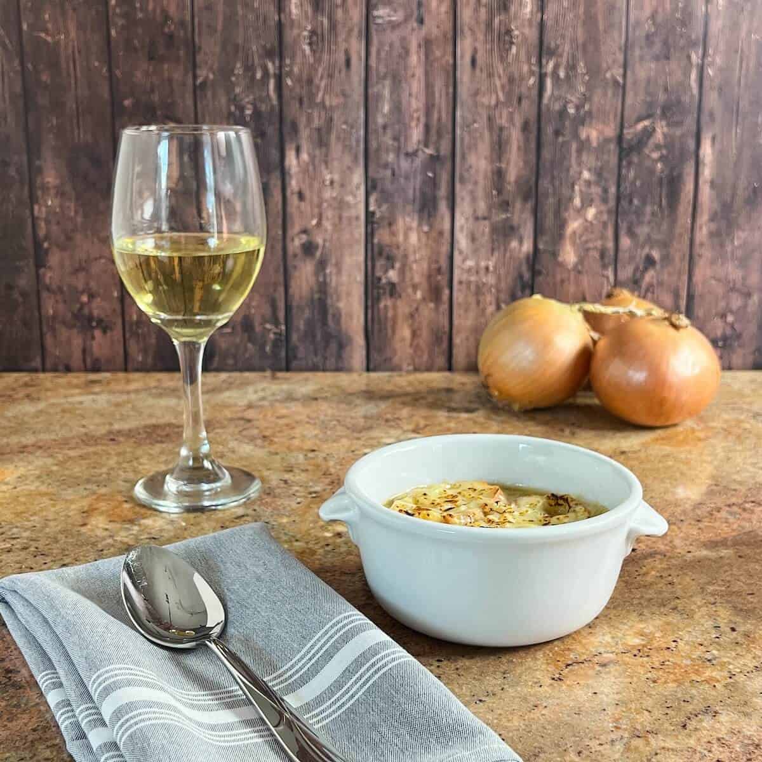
Question: Do you think the white wine or the white ceramic bowl at pixel (491,559) is closer to the camera?
Answer: the white ceramic bowl

Question: Report the depth value at the wine glass. Use centimetres. Round it.
Answer: 79cm

Question: Can you tell how far the spot at (421,20) is from the camera? Use centimetres. Round it.
Answer: 108cm

Question: Depth to the yellow onion at pixel (655,371), please. Use centimetres. Round it.
Answer: 97cm

Question: Is the separation between the french onion soup at pixel (491,504) and the camera under 30cm? Answer yes or no.
Answer: no

Question: Is the gap between the camera and the spoon bowl at pixel (169,599) smaller than 50cm? Answer yes or no.
Answer: no

Question: Check which of the spot at (35,192) and the spot at (574,595) is farther from the camera.
Answer: the spot at (35,192)

